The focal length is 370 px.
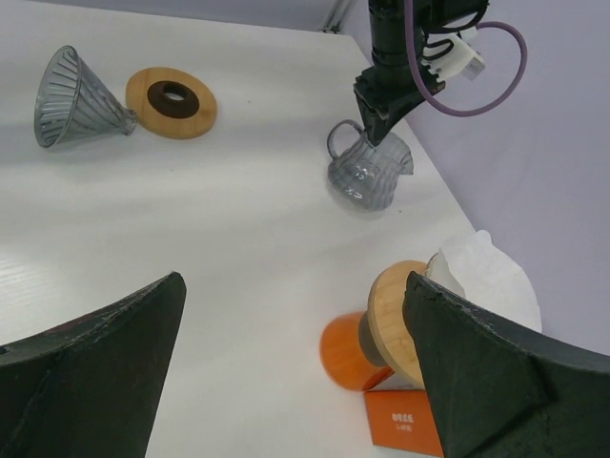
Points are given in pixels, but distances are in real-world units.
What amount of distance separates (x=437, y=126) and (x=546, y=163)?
206 millimetres

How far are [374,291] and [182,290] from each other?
0.724 ft

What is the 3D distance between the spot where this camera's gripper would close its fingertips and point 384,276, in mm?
213

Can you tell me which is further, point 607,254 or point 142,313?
point 607,254

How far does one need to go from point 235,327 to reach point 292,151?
11.30 inches

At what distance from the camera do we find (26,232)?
36.5 centimetres

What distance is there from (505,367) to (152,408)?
102 mm

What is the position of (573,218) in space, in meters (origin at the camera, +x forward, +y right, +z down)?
(0.549, 0.399, -0.020)

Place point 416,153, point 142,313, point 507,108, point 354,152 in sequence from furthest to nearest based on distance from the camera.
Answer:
1. point 416,153
2. point 507,108
3. point 354,152
4. point 142,313

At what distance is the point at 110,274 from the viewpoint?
1.246 ft

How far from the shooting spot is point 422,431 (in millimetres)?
348

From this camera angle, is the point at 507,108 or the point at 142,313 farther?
the point at 507,108

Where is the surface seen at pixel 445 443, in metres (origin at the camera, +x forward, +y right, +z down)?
(0.109, 0.042, 0.062)

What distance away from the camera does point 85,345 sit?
0.261 ft

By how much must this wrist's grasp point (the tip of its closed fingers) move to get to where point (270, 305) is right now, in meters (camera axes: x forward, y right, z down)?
(0.289, -0.037, 0.066)

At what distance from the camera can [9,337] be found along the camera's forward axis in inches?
12.64

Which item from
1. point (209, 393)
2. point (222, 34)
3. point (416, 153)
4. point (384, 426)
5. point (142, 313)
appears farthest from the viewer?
point (416, 153)

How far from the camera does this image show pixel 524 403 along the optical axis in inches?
2.83

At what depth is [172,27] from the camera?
59.2 cm

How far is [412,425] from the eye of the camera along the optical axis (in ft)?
1.173

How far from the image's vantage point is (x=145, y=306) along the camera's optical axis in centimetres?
11.0

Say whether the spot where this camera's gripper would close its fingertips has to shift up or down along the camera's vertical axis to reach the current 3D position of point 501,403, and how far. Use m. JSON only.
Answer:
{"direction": "down", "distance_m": 0.017}

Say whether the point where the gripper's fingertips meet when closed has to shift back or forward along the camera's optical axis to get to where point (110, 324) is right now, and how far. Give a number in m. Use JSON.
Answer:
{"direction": "back", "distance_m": 0.058}

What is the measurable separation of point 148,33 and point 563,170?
0.657m

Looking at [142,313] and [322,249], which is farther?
[322,249]

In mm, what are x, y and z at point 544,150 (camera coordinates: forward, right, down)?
(561, 364, -124)

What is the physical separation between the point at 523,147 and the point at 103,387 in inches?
25.87
